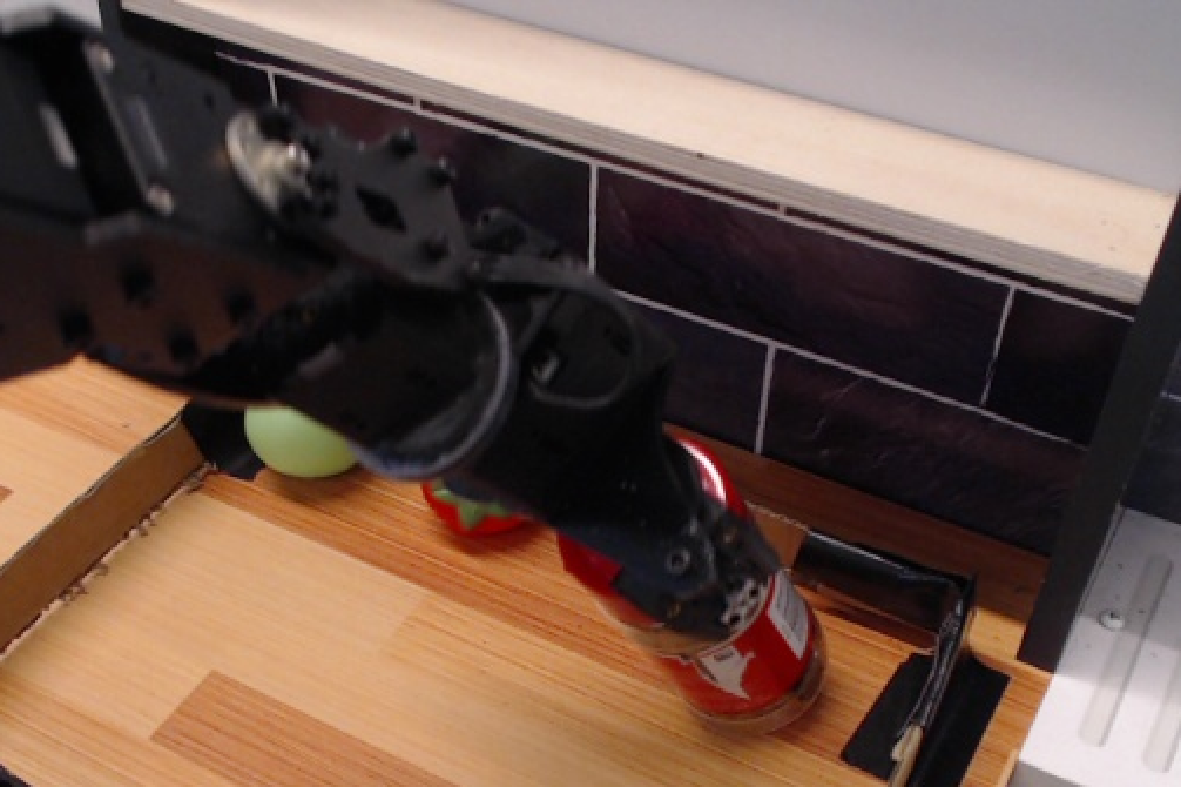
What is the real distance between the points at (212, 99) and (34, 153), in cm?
4.2
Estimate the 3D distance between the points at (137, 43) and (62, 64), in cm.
1.2
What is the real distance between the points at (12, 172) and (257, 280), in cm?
4.6
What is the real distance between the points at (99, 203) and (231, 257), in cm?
2.1
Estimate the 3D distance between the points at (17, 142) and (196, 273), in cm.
3.2
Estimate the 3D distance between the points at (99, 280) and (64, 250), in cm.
1.2
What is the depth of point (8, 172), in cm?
17.3
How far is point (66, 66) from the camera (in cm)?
19.7
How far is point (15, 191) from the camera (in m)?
0.17
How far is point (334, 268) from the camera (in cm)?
22.8
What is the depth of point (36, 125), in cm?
18.3
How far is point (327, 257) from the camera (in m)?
0.23
